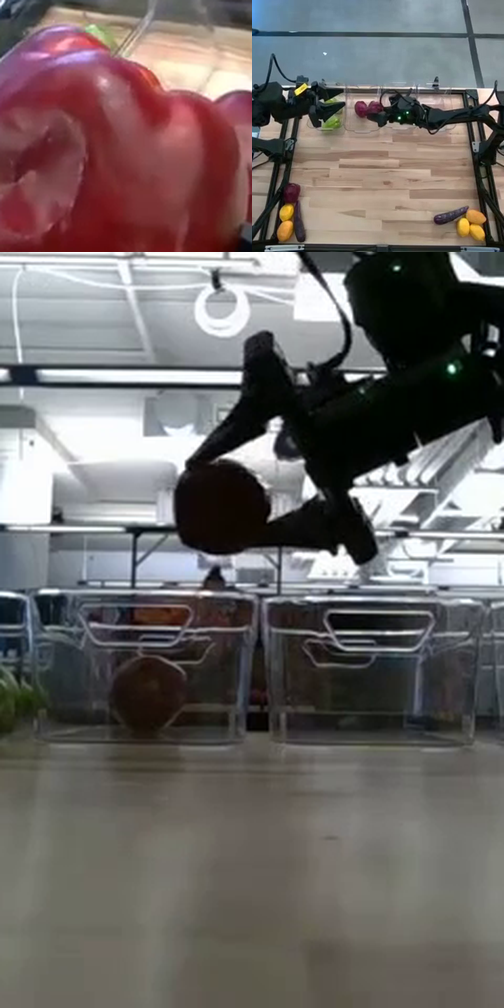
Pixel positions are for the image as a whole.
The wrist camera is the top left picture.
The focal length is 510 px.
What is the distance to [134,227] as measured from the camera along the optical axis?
0.08 meters

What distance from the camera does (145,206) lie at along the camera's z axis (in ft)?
0.28

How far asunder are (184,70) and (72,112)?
1.026 feet

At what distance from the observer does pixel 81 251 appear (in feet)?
0.26

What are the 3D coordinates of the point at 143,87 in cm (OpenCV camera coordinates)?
(0.3, -0.7, 9.2)

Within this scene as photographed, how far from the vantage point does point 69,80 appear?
0.09 meters

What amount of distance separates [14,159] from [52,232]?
1.4 centimetres

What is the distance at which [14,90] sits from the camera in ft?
0.29

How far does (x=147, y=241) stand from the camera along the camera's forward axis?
8.4 centimetres

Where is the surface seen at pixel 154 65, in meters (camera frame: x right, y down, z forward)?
(0.019, -0.046, 0.411)

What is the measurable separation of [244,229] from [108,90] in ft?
0.13

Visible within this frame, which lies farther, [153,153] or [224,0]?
[224,0]

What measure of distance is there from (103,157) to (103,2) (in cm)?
41.6

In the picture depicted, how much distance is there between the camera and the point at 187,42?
0.41 meters

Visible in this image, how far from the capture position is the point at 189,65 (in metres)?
0.39

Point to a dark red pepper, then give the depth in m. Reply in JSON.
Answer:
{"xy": [64, 229], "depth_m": 0.080}
